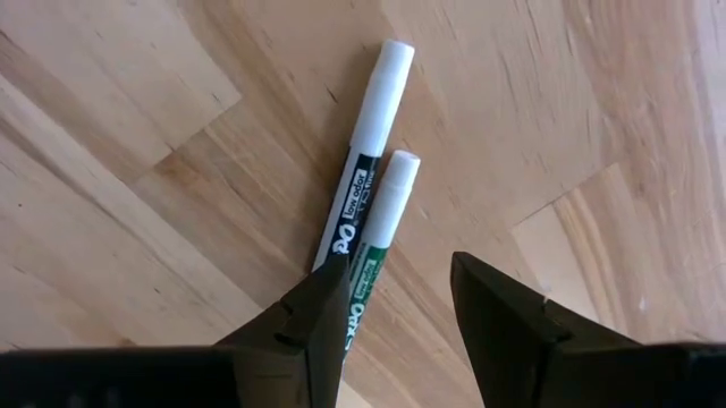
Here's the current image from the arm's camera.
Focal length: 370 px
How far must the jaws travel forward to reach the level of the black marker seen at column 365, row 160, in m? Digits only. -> 0.010
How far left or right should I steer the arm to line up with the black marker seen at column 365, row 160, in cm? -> 1.1 left
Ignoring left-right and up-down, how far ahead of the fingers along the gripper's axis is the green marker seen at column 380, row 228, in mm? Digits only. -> 12
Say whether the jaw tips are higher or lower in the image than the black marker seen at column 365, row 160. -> Lower.
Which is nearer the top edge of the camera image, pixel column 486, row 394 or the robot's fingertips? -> The robot's fingertips.
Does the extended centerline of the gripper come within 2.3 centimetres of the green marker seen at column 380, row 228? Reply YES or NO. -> YES.
